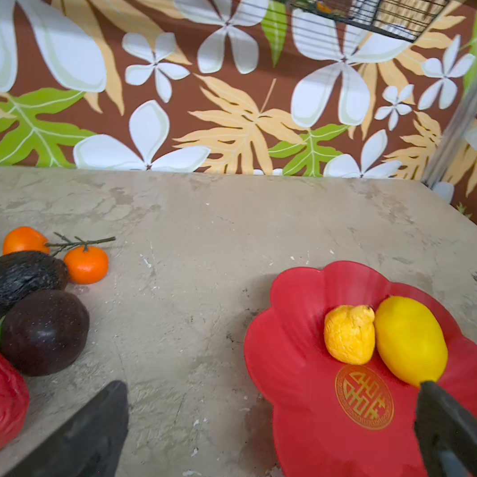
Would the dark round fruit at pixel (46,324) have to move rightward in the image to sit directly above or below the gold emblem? Yes.
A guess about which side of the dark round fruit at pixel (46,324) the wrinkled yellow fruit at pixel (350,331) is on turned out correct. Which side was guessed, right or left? Right.
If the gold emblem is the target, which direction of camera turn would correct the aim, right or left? Right.
